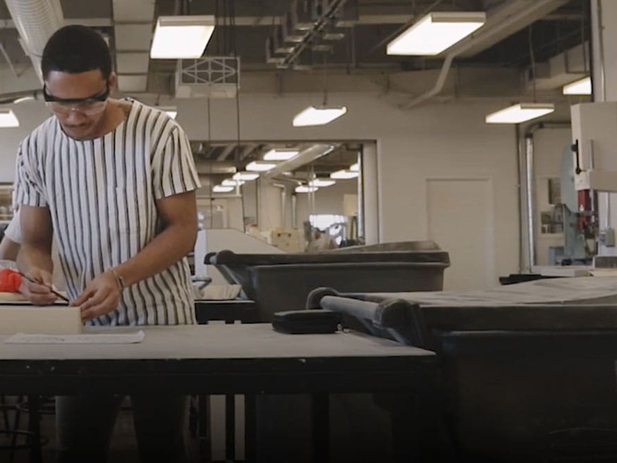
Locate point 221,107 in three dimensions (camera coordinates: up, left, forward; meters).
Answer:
(1.45, 1.01, 9.38)

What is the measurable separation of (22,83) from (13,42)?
541mm

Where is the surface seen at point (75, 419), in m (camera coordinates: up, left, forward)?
(-0.32, 0.40, 1.37)

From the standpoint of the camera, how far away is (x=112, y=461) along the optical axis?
2743 millimetres

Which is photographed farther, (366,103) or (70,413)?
(366,103)

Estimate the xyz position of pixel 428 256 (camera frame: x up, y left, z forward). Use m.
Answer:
(-0.09, -0.42, 2.82)

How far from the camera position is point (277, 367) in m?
0.98

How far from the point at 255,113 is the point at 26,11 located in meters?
4.54

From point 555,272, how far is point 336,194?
12.4m

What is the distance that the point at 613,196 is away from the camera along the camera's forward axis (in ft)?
18.7

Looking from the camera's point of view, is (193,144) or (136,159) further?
(193,144)

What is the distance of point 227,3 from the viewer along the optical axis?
765cm

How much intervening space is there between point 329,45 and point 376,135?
2.37 m

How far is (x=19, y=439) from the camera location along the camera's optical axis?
399 centimetres

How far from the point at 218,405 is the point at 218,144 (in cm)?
666

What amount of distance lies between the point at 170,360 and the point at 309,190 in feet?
46.5

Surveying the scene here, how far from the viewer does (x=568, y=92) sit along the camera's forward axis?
7685 millimetres

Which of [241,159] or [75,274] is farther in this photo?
[241,159]

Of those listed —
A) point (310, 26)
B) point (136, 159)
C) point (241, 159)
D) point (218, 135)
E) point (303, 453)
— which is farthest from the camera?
point (241, 159)

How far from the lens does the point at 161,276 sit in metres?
1.63

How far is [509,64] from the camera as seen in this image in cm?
972

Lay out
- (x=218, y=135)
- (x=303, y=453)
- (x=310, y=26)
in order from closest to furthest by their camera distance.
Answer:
(x=303, y=453)
(x=310, y=26)
(x=218, y=135)

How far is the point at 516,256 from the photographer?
388 inches
